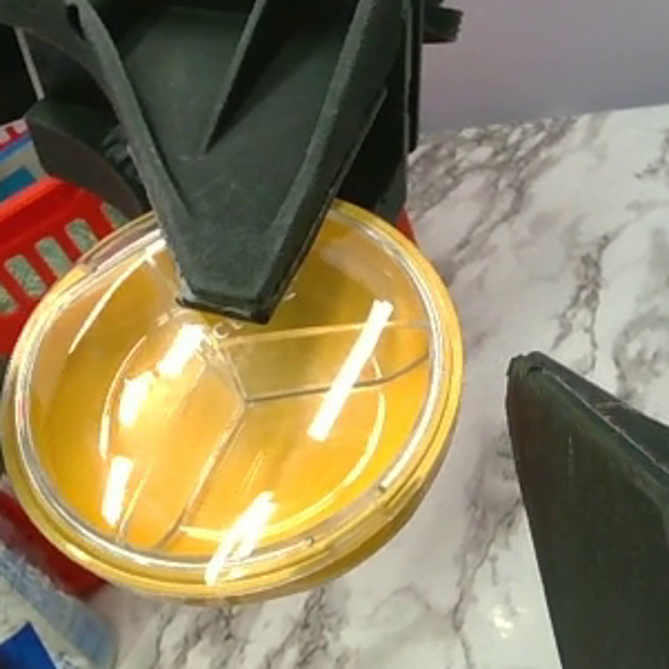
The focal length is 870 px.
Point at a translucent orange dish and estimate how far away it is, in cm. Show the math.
Position in the image: (207, 456)
Edge pixels: (4, 424), (458, 387)
Span in the image = √((458 − 4)² + (424 − 387)²) = 456 px
Real span ≈ 7.1 cm
Depth = focal length × real span / span in the image = 870 × 7.1 / 456 = 13.5 cm
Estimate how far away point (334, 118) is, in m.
0.152
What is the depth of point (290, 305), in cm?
14.8
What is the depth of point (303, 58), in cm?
17.1
